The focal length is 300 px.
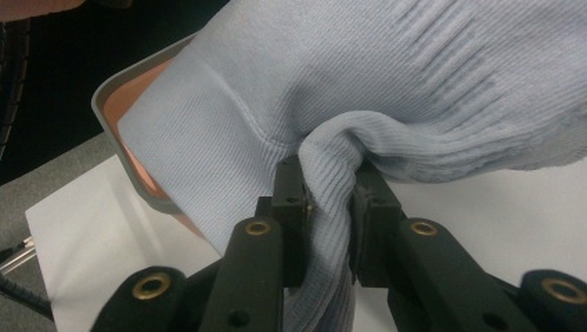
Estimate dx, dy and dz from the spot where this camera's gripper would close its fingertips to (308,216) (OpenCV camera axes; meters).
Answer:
(-0.005, 0.008, -0.028)

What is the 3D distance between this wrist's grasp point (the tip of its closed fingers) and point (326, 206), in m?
0.03

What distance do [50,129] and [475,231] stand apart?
118.1cm

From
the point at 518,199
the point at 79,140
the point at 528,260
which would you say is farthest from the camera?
the point at 79,140

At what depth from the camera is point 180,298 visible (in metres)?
0.06

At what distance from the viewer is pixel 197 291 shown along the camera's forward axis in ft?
0.21

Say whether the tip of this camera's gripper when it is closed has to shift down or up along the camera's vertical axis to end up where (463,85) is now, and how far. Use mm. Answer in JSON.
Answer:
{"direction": "up", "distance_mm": 28}

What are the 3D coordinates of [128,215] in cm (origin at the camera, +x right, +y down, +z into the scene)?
(-16.8, 5.0, 30.5)

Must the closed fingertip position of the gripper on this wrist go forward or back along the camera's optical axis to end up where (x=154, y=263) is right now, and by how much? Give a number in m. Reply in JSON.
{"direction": "forward", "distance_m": 0.157}

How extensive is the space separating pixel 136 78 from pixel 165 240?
0.17 metres

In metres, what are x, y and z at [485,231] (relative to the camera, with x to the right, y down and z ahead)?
(0.157, 0.054, 0.244)

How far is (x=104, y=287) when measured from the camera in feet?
0.87

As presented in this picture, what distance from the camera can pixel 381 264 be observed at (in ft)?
0.26

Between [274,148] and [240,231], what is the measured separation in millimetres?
44

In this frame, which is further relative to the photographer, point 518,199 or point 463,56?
point 518,199

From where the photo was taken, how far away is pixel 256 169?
0.11 meters

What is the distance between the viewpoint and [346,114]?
0.09m

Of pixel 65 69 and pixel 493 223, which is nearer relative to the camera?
pixel 493 223

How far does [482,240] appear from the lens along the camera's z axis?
24.1cm

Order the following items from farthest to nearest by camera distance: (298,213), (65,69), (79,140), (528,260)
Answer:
(79,140), (65,69), (528,260), (298,213)

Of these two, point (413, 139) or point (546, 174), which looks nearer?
point (413, 139)

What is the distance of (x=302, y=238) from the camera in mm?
78

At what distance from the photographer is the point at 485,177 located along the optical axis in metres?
0.27

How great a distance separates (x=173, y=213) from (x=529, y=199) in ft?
0.94

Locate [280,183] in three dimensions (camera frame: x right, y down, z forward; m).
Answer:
(-0.004, 0.005, 0.087)

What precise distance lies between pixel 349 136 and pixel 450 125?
1.10 inches
